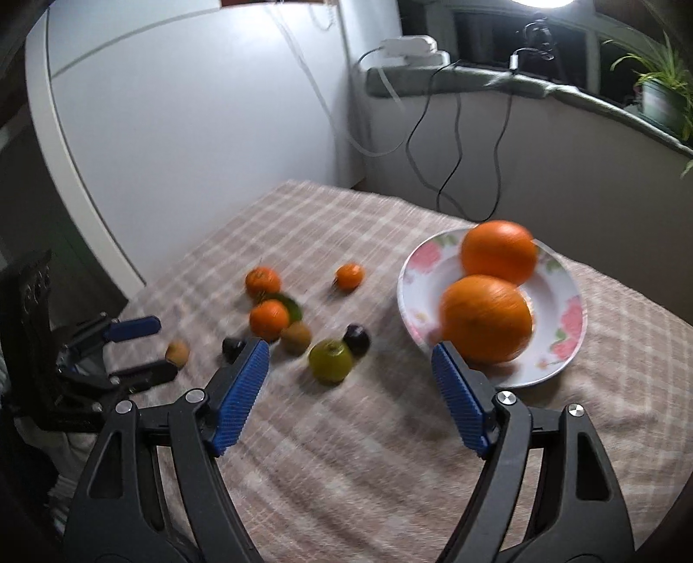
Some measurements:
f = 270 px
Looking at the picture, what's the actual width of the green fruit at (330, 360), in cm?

approx. 3.4 cm

